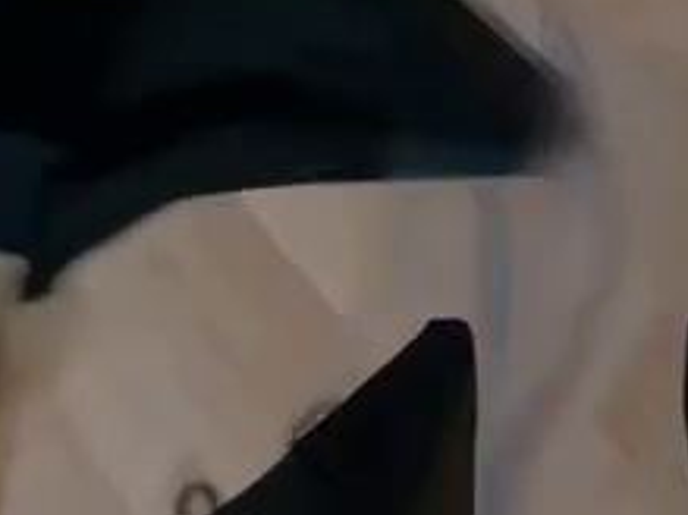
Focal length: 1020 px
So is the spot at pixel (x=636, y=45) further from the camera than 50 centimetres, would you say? No
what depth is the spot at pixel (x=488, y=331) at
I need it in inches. The camera sees the spot at pixel (x=488, y=331) at a depth of 12.2 inches.
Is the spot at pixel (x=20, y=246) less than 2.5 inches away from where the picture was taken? No
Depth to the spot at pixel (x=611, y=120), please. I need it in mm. The spot at pixel (x=611, y=120) lies at roughly 283 millimetres from the camera.
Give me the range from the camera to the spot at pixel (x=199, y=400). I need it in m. The spot at pixel (x=199, y=400) is at a depth of 0.395 metres.
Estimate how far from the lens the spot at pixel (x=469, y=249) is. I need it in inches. The depth of the spot at pixel (x=469, y=249) is 12.4 inches.
